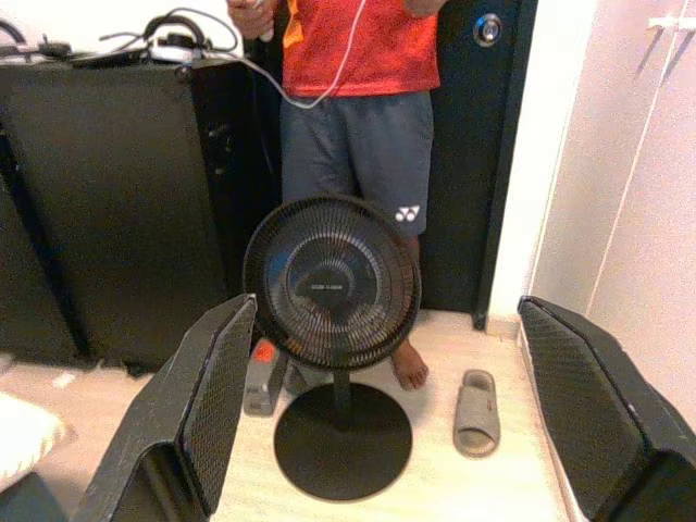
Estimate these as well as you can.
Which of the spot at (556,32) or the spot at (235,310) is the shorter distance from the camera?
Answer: The spot at (235,310)
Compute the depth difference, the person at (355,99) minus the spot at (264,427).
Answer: -17.7 cm
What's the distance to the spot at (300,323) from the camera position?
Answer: 82.8 cm
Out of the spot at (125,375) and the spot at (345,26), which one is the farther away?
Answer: The spot at (125,375)
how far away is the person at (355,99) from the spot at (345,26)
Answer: 13.1 cm
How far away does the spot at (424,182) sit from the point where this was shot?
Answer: 96.9 cm
